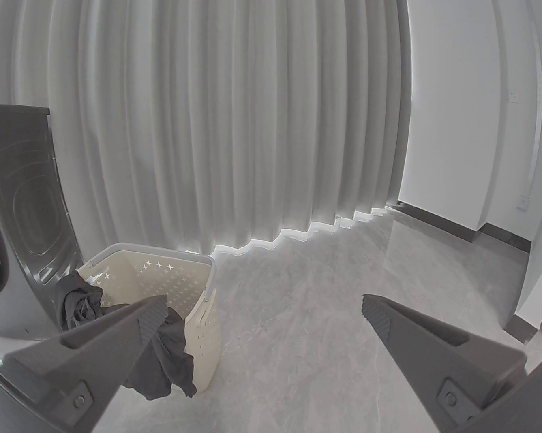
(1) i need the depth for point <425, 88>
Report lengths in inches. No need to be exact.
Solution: 48 inches
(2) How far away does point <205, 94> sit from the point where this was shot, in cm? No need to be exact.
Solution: 81 centimeters
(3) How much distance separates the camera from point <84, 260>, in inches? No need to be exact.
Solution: 32 inches
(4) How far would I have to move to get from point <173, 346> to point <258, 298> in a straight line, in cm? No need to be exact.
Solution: 56 centimeters
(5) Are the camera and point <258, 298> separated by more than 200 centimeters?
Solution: No
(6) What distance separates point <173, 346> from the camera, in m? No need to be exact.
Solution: 0.34 meters
